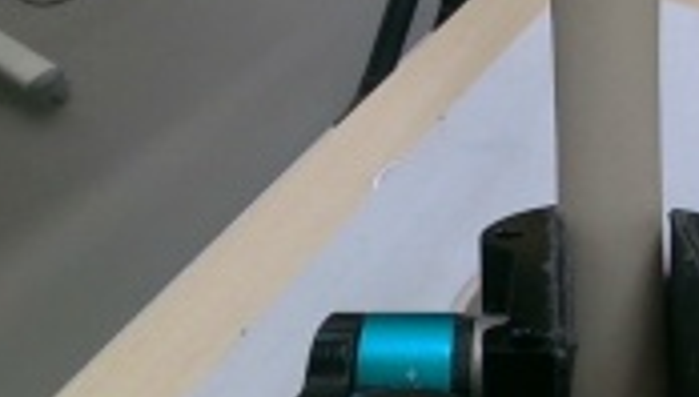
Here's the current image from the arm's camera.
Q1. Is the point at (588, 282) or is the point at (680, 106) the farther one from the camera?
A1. The point at (680, 106)

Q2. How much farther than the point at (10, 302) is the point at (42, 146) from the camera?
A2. Approx. 24.1 cm

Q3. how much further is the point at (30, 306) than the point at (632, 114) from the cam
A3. Approx. 132.4 cm

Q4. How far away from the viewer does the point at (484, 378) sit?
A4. Approx. 7.5 cm

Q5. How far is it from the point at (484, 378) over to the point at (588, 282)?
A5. Approx. 3.1 cm

